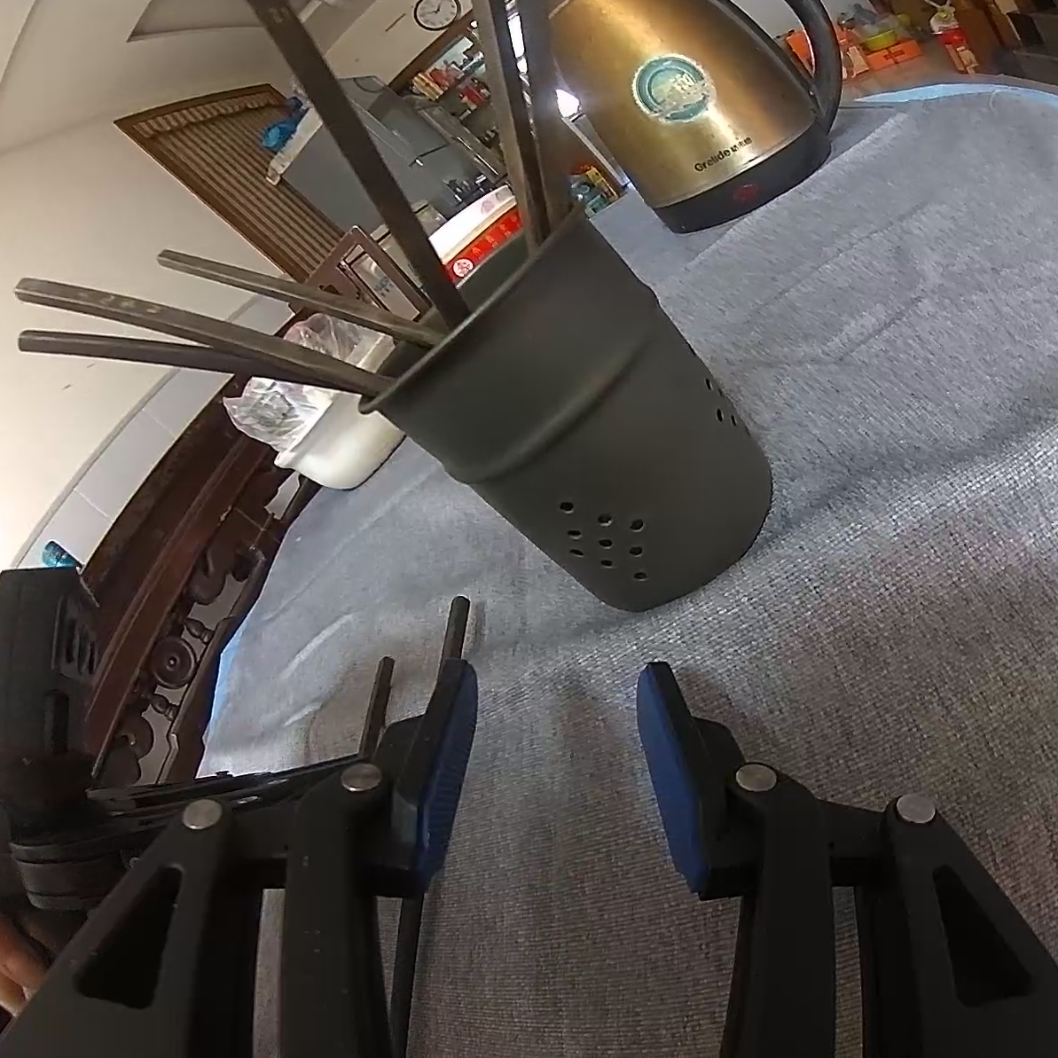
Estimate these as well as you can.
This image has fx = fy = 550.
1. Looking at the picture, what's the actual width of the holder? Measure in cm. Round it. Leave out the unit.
6
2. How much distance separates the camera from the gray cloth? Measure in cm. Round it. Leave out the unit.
12
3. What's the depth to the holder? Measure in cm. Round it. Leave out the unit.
11
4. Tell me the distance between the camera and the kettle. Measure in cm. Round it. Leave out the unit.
25
